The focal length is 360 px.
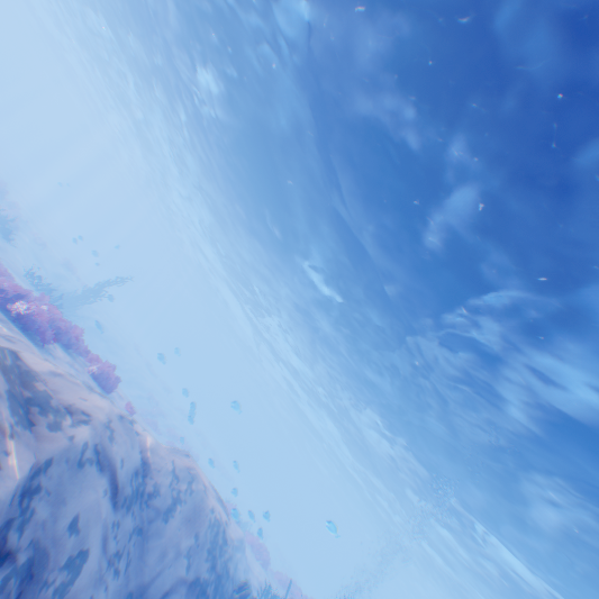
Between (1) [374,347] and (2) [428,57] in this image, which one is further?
(1) [374,347]

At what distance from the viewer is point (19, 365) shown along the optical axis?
4.36 metres

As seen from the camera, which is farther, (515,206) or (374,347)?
(374,347)

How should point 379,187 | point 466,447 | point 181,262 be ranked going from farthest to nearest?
point 181,262
point 466,447
point 379,187

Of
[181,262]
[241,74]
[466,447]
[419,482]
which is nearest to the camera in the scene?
[241,74]

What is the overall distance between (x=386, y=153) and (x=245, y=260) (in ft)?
70.0

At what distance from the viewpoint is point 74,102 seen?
6805 centimetres

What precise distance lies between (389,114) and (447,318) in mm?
7258

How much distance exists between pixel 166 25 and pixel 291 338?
77.0 ft

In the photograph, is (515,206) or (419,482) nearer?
(515,206)

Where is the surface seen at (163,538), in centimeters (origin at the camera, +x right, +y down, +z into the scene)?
(-244, 431, 649)

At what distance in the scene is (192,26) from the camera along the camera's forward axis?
17.0m

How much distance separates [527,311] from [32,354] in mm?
11543

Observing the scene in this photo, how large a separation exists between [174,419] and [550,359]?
3477 cm

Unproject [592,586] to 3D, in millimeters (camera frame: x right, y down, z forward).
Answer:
(12422, 12120, 14679)

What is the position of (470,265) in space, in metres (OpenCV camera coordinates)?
(5.27, -1.03, 10.92)

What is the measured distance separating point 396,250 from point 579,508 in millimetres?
11591

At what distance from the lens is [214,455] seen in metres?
45.3

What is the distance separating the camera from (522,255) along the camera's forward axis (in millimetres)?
9292

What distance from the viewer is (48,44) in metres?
55.2

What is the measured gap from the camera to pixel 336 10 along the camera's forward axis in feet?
32.9

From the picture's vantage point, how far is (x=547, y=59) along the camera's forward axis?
6702 mm

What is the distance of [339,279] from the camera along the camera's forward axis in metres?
18.6
